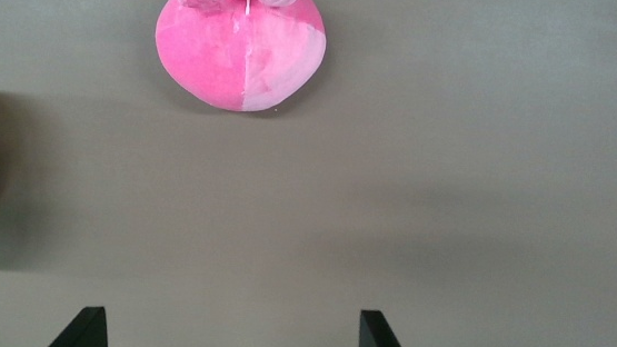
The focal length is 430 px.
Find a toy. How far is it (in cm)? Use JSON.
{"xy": [239, 33], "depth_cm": 41.2}
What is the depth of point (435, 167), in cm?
58.5
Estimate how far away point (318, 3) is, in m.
0.541
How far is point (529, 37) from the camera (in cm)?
54.8
